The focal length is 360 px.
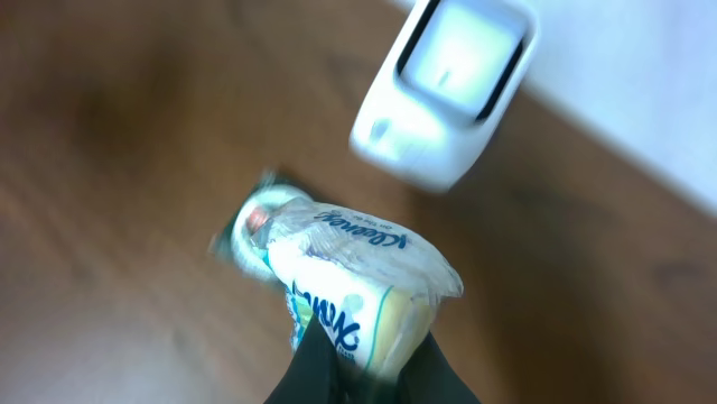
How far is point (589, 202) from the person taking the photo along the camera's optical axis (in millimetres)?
320

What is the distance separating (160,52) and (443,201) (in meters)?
0.262

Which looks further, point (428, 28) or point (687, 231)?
point (687, 231)

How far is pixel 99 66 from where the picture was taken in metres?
0.284

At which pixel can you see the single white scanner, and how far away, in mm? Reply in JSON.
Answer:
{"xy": [445, 91], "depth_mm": 241}

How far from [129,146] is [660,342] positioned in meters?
0.447

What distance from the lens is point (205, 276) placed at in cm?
25.3

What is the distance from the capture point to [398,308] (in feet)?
0.229

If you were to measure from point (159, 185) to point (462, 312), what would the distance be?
24.4 centimetres

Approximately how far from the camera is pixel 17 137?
0.850 feet

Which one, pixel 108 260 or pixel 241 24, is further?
pixel 241 24

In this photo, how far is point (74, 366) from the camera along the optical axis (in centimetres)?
22.6

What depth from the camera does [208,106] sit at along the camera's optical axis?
0.948ft

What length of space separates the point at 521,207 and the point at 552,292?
7.3cm

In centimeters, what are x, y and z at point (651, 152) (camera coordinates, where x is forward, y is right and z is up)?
(31.2, 25.7, 4.2)

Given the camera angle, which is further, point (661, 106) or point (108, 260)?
point (661, 106)

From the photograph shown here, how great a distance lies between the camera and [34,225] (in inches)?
9.65

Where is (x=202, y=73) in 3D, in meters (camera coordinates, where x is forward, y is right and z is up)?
(0.296, -0.125, 0.104)
